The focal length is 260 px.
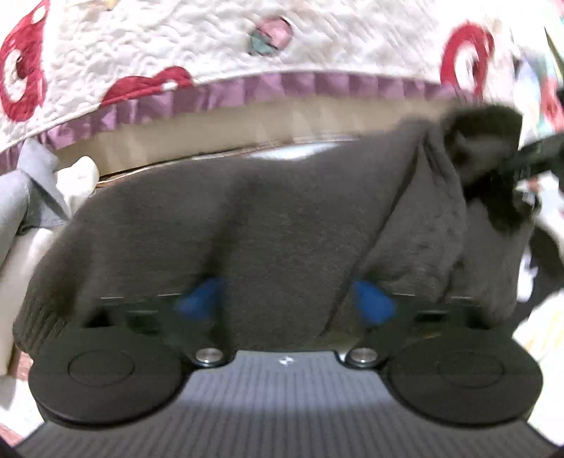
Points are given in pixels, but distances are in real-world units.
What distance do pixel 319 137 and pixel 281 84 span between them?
126mm

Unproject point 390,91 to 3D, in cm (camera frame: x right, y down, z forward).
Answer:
(19.5, -24.8, 42.3)

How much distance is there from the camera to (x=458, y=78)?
14.87 inches

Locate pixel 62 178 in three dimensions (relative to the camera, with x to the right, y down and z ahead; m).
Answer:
(-0.360, -0.073, 0.304)

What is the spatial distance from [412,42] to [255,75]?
30.4 centimetres

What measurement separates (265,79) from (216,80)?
80mm

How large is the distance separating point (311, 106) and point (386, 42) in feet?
0.64

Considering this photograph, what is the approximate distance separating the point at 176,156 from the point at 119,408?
469mm

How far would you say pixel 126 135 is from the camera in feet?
1.29

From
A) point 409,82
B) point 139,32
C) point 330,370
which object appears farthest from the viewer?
point 409,82

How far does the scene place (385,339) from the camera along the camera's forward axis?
0.220 ft

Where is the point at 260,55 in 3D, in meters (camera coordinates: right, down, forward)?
(-0.042, -0.272, 0.361)

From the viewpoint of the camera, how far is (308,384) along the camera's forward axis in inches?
2.07

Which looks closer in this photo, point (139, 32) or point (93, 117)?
point (139, 32)

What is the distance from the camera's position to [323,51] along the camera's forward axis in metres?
0.37

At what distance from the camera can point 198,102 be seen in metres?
0.39

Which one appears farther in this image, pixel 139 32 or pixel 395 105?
pixel 395 105

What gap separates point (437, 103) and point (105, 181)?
0.68 meters

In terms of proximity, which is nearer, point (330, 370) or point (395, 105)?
point (330, 370)

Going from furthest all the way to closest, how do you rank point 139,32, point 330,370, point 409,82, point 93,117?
point 409,82 > point 93,117 > point 139,32 > point 330,370

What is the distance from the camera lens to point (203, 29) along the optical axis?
31.8 centimetres

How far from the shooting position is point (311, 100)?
425 millimetres

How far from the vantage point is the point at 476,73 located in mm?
378
